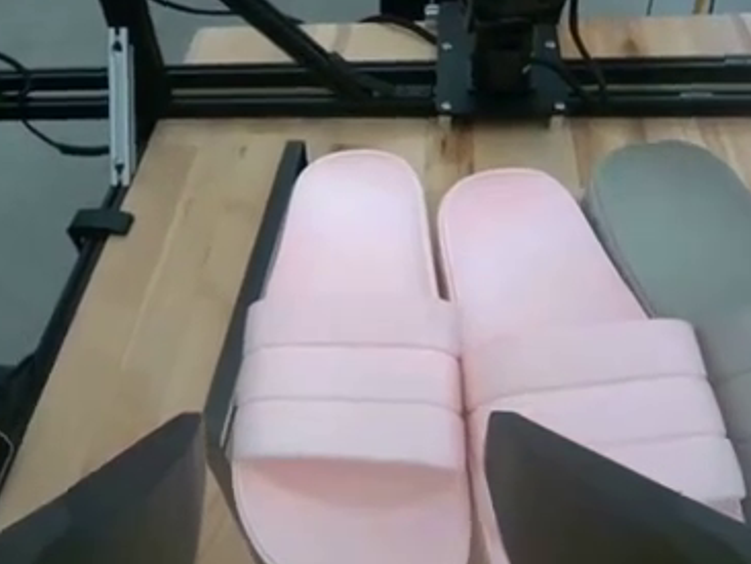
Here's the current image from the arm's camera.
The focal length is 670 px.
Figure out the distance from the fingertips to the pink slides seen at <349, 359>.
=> 15.1 centimetres.
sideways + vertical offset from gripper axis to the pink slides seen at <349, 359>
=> Right 1.2 centimetres, down 5.0 centimetres.
